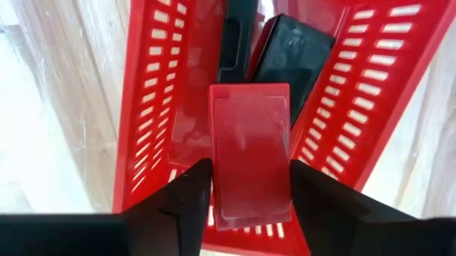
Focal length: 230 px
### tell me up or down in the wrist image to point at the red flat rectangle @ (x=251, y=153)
Up.

